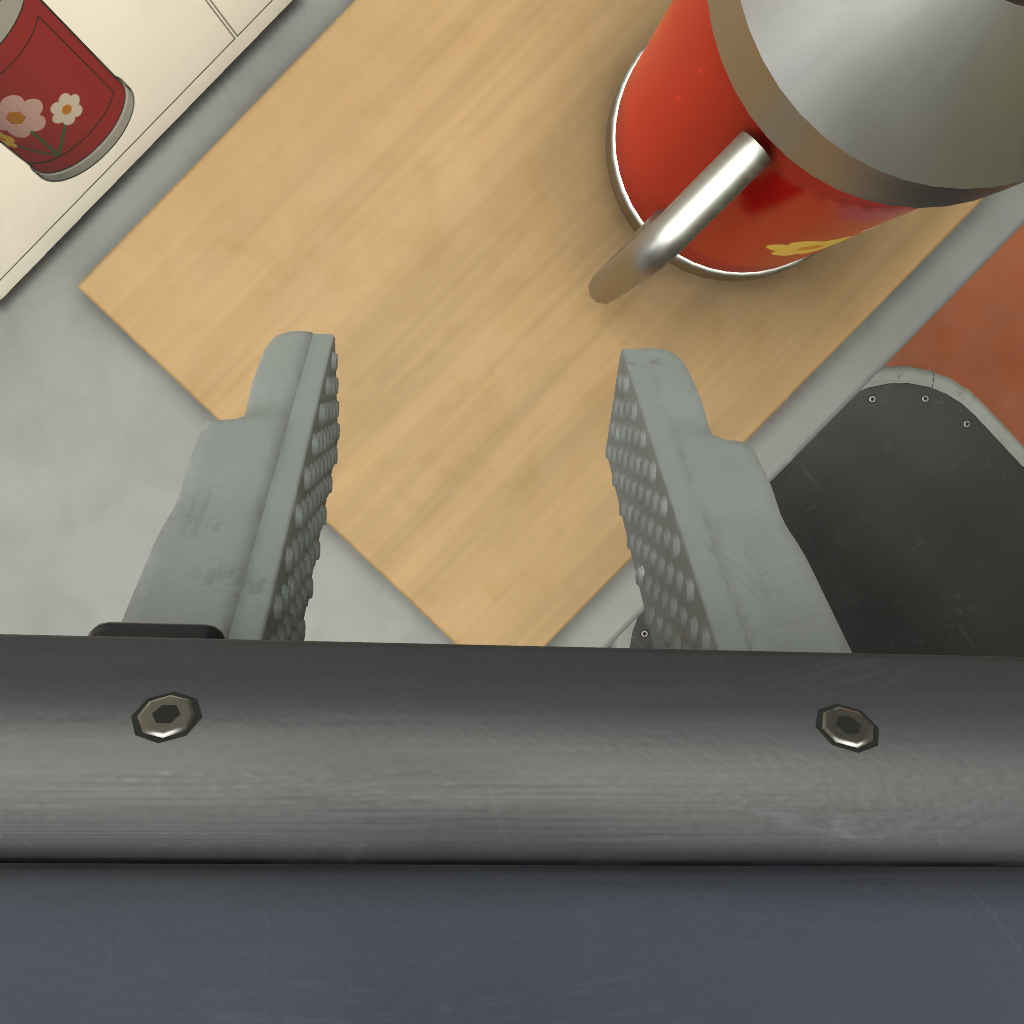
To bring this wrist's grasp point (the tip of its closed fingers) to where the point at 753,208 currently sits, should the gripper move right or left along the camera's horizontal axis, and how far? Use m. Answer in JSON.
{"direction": "right", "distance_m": 0.085}

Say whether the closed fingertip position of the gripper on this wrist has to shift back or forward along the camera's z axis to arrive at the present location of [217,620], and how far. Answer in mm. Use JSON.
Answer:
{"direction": "back", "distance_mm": 66}

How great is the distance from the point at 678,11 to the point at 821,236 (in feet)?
0.285

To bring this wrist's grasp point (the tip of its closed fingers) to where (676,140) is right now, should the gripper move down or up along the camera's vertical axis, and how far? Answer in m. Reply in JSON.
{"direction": "up", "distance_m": 0.105}

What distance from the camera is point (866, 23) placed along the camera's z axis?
0.222m

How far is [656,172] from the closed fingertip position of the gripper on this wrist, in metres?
0.234

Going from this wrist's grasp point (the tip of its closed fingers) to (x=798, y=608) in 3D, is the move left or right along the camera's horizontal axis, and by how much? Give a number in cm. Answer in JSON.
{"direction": "right", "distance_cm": 3.7}

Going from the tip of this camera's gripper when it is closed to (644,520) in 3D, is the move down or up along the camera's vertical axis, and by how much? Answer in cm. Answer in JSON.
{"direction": "down", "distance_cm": 2.1}

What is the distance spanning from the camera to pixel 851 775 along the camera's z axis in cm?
7.0

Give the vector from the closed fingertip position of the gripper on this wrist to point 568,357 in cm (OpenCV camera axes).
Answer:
(3.1, -4.8, 26.2)

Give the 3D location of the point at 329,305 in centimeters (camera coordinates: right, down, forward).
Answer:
(-7.7, -8.8, 41.4)

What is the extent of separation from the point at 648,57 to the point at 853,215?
105 mm

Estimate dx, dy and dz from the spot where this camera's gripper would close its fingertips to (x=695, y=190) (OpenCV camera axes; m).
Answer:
(0.058, -0.072, 0.117)

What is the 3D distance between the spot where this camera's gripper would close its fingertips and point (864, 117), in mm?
138

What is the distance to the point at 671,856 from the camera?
65mm

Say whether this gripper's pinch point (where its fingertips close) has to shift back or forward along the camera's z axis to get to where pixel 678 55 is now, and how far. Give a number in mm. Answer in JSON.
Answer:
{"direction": "forward", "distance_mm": 142}

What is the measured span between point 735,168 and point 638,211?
0.442ft

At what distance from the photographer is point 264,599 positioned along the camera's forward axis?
0.332 feet

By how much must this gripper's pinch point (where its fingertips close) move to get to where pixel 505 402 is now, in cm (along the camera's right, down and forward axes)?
(0.3, -2.8, 26.2)

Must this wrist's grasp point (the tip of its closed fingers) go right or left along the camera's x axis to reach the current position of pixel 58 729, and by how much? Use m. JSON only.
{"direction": "left", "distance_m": 0.026}
